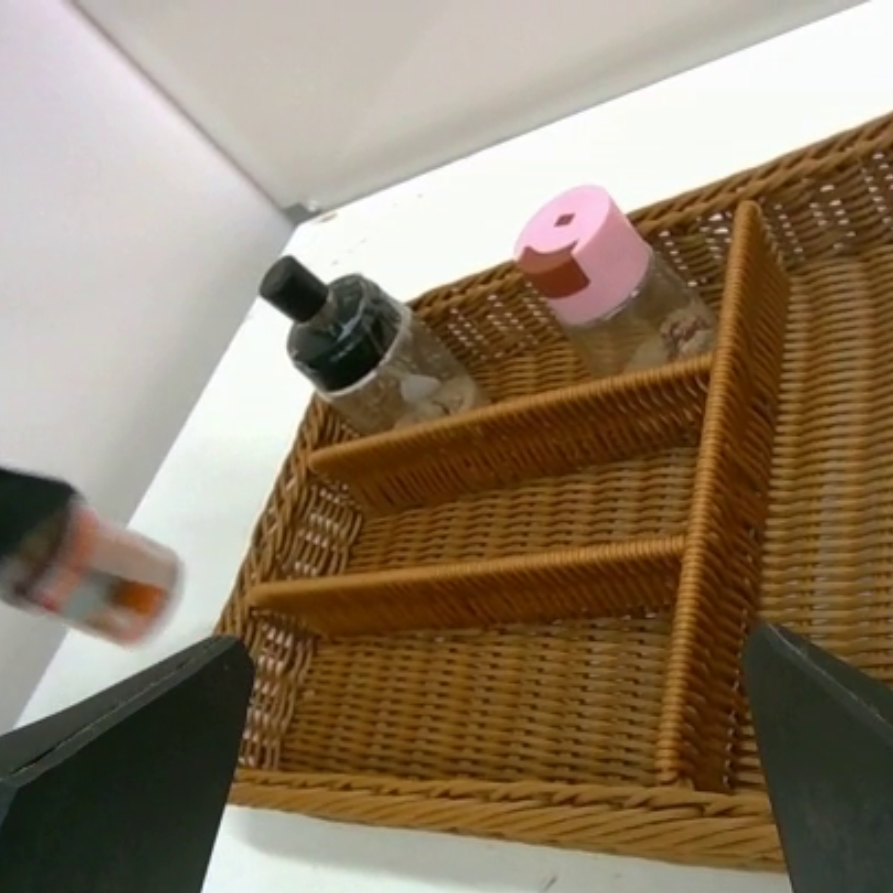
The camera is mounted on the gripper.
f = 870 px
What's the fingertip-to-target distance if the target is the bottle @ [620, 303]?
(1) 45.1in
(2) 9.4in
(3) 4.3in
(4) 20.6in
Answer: 2
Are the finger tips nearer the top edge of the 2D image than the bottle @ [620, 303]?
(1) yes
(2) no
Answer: 2
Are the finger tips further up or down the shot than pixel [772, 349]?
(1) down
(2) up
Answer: 1
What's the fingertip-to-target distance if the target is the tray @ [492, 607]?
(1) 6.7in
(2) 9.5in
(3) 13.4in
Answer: 2
